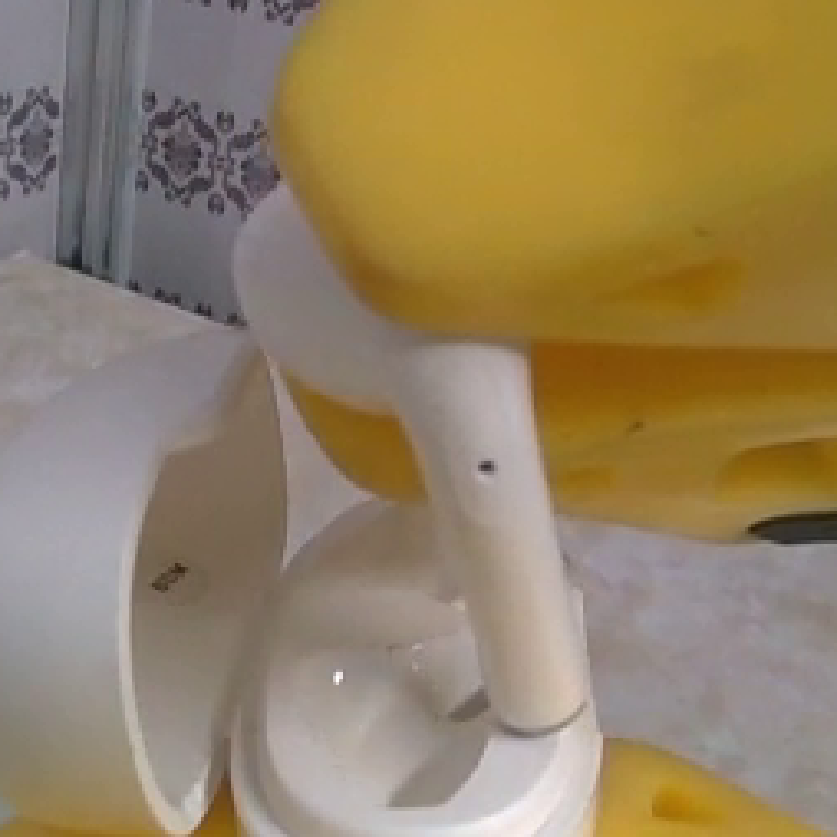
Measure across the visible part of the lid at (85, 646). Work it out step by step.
Physical size ≈ 3.1 cm
Edge pixels: (37, 820), (169, 343)
Apparent size = √((169 - 37)² + (820 - 343)²) = 495 px
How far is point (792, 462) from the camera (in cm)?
8.3
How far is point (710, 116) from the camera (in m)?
0.052
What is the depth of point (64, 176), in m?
0.869
